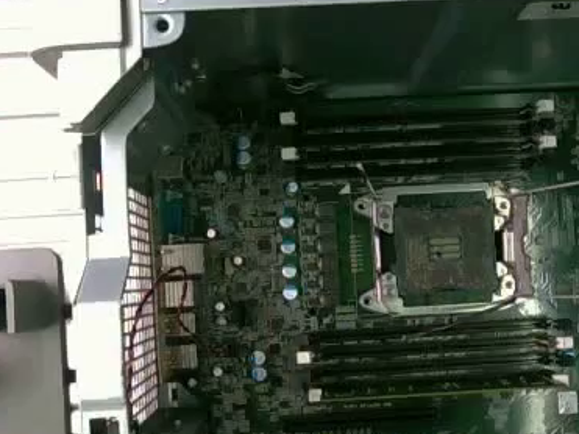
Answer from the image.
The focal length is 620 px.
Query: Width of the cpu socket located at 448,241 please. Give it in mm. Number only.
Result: 83
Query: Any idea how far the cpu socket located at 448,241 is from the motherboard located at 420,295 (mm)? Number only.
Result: 36
